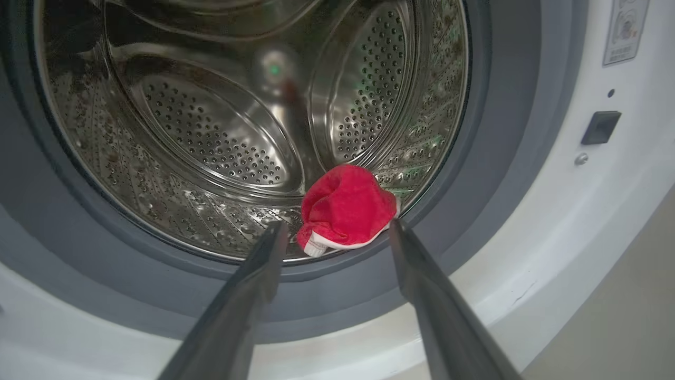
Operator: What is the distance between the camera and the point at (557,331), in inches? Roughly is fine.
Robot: Its depth is about 9in.
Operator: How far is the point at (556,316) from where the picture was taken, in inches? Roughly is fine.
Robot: It's 8in away.
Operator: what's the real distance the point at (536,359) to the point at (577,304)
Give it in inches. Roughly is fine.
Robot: I'd say 3in.
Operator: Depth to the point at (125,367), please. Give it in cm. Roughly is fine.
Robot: 19cm, roughly.
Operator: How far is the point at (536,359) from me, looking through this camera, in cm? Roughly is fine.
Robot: The point at (536,359) sits about 23cm away.
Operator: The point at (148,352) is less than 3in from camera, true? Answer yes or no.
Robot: No
